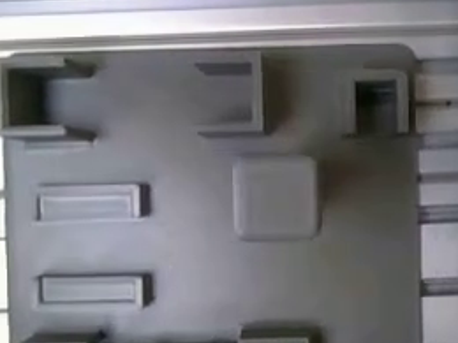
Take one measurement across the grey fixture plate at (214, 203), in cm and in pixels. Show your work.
Real size ≈ 21.6 cm
Edge pixels: (7, 250), (418, 239)
Apparent size = √((418 − 7)² + (250 − 239)²) = 411 px
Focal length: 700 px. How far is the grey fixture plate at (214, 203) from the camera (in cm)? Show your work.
Depth = focal length × real size ÷ apparent size = 700 × 21.6 ÷ 411 = 36.8 cm
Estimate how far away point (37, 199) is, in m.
0.356
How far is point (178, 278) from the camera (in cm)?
36.4
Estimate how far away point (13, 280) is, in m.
0.364
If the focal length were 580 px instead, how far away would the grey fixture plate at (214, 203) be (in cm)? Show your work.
Depth = focal length × real size ÷ apparent size = 580 × 21.6 ÷ 411 = 30.5 cm
